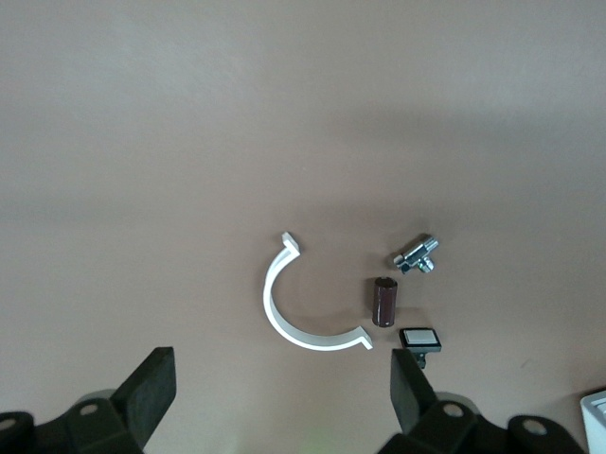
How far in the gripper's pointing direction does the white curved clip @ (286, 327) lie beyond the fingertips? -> 328 mm along the approach axis.
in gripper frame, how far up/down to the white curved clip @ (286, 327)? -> The gripper should go 99 mm down.
